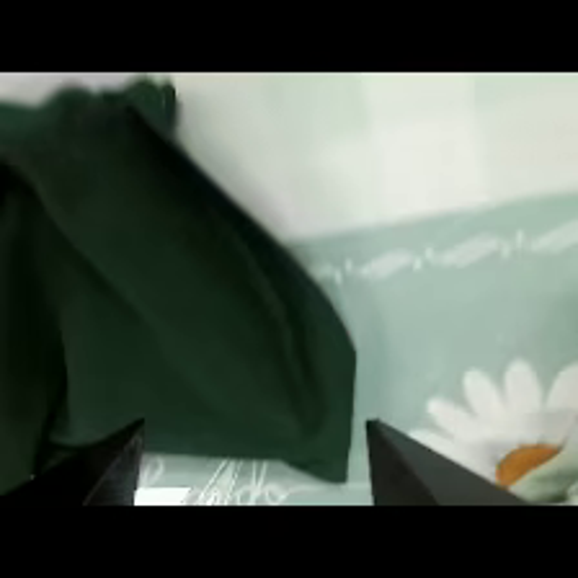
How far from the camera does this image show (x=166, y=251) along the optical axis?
0.941 feet

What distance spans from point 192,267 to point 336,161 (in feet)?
0.277

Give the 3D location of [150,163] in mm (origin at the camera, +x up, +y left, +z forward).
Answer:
(73, 47, 276)

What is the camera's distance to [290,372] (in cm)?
29.6

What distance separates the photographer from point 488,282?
0.267m

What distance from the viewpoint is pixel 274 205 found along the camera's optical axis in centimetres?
28.7

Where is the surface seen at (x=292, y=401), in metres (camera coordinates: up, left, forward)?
(-0.041, -0.021, 0.301)

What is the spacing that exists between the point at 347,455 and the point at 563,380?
0.362ft

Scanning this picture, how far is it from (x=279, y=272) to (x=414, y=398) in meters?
0.092

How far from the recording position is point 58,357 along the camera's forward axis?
332 millimetres

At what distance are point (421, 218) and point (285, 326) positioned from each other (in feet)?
0.266

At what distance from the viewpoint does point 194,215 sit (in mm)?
279

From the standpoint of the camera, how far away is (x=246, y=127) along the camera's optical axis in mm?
282

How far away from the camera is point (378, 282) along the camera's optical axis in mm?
283

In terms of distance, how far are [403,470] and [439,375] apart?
0.135m

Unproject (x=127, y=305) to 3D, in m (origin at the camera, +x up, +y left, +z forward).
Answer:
(0.008, 0.063, 0.304)

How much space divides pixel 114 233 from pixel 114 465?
15.5cm

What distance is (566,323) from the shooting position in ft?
0.869
